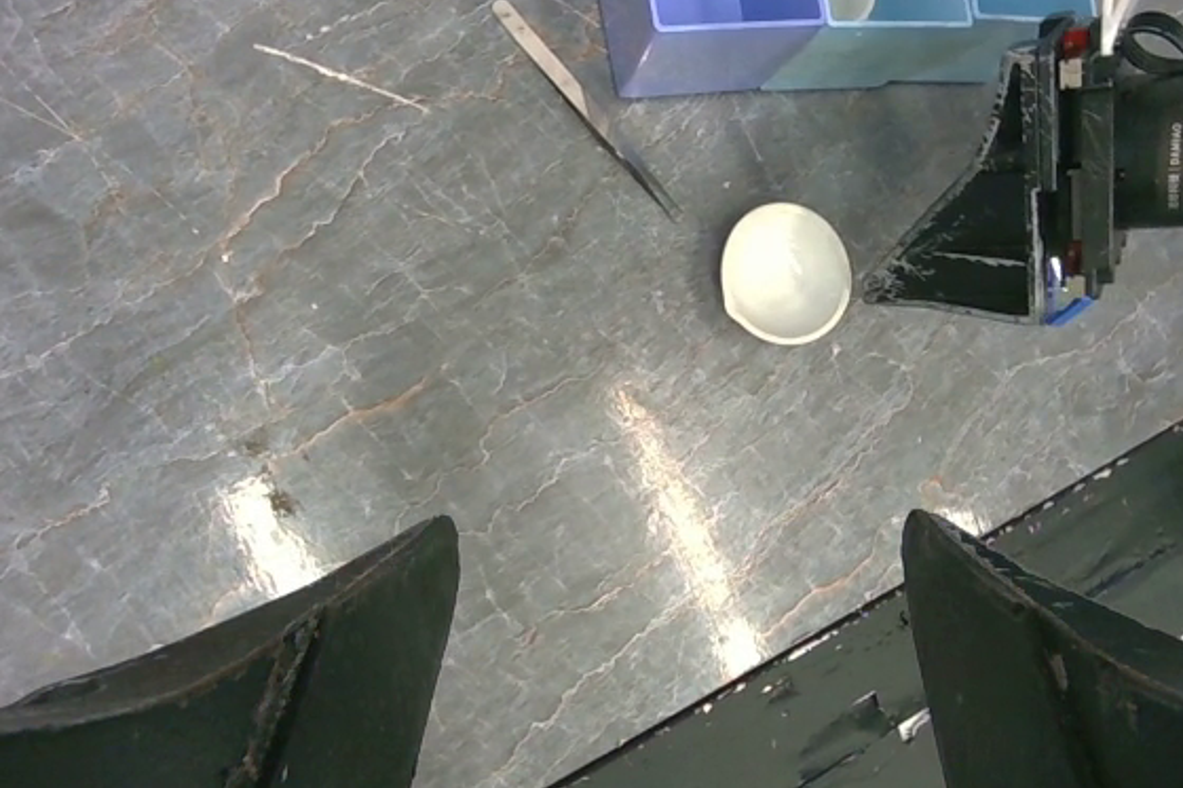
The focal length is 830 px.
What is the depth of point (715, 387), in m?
0.392
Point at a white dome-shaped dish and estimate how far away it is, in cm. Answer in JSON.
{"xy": [789, 273], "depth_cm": 39.1}
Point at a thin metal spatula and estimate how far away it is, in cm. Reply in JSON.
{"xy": [586, 104], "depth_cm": 37.4}
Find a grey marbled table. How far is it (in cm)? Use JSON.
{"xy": [317, 341], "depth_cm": 33.5}
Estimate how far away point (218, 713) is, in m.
0.073
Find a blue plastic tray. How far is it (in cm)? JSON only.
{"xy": [698, 55], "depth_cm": 34.5}
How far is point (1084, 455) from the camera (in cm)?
46.6
